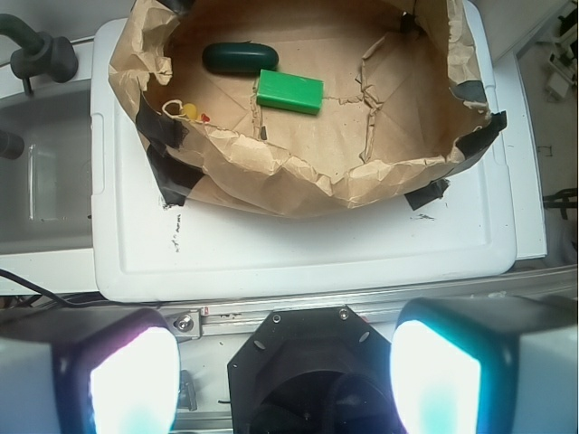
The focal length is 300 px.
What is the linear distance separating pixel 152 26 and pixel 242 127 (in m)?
0.13

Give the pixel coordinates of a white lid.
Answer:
(298,254)

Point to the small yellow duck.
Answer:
(188, 112)

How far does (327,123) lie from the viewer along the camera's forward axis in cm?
32.0

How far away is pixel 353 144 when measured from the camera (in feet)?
1.04

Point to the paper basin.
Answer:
(298, 184)

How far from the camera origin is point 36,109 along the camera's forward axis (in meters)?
0.39

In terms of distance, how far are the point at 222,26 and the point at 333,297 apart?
0.33 meters

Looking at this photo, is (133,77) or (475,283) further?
(475,283)

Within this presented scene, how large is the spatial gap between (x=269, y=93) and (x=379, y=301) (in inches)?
10.29

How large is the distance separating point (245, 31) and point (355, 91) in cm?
14.1

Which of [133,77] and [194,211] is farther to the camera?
[194,211]

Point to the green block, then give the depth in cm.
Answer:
(289,91), 31.3 cm

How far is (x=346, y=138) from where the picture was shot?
318 mm

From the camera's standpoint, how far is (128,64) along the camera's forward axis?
21.1 cm

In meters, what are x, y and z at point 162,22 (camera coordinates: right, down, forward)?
(-0.087, -0.154, 0.220)

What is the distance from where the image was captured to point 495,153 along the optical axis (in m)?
0.35

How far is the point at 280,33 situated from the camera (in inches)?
12.90

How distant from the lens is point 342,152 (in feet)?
1.04

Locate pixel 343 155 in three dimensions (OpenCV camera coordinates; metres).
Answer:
(0.073, -0.069, 0.316)
